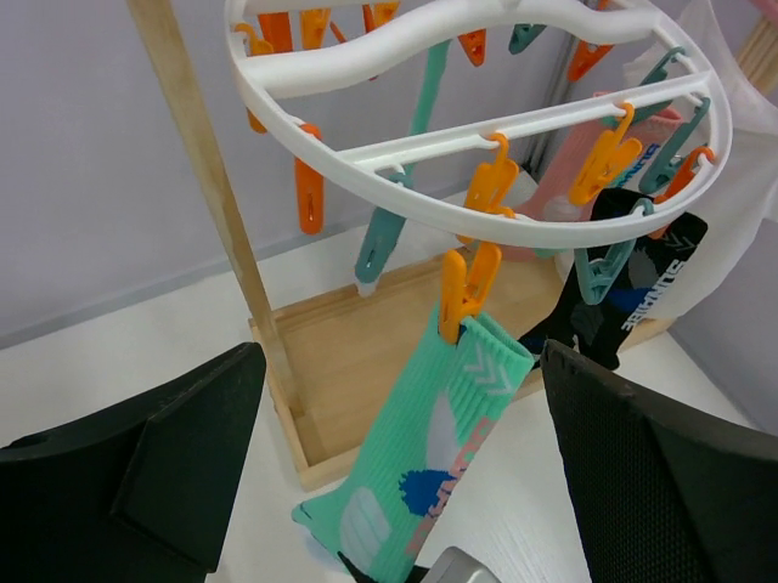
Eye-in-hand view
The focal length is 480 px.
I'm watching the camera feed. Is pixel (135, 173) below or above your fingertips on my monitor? In the photo, pixel (135, 173) is above the fingertips.
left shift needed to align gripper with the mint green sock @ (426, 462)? No
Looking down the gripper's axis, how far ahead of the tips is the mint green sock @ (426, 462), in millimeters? 16mm or so.
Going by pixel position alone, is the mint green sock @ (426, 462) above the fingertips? No.
